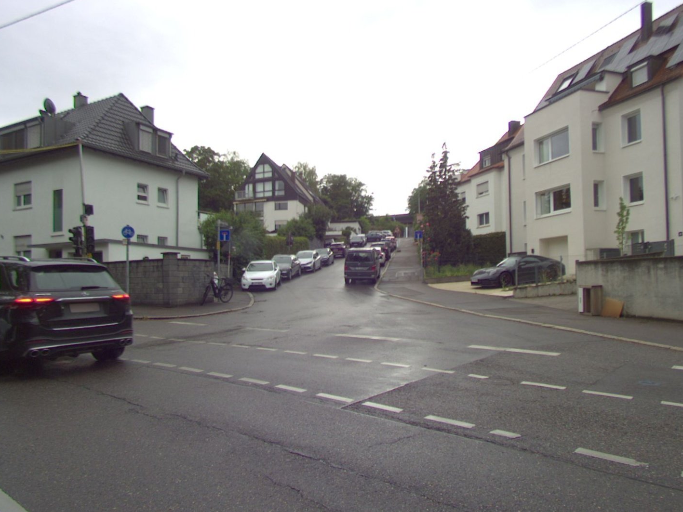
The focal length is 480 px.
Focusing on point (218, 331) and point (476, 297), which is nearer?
point (218, 331)

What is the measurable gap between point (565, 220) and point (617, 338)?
19000 millimetres

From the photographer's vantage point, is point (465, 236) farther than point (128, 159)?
Yes

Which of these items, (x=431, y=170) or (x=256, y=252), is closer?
(x=256, y=252)

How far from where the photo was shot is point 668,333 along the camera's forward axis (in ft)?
31.2

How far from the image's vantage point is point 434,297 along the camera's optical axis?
1984cm

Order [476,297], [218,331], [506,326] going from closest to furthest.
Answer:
[506,326]
[218,331]
[476,297]

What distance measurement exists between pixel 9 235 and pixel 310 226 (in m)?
30.8

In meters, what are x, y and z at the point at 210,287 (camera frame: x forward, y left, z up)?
(18.08, 4.95, -1.17)

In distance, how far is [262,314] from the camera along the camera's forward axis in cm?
1593

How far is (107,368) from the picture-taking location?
25.1 m

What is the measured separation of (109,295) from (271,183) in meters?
63.9

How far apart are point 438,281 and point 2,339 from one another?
73.7 ft

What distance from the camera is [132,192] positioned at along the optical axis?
87.9 feet

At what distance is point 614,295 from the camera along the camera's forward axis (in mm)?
12966

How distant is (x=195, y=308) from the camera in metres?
17.4

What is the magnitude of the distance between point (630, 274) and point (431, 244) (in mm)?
18728

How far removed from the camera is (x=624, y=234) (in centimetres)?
2198

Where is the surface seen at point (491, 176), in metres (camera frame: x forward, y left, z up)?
(44.36, -13.71, 7.12)

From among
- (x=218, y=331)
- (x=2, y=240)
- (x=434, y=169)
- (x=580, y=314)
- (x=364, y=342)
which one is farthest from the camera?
(x=434, y=169)

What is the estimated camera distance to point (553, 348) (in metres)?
8.19

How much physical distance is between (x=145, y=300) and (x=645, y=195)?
949 inches

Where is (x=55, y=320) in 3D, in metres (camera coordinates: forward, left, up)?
(5.89, 3.55, -0.77)
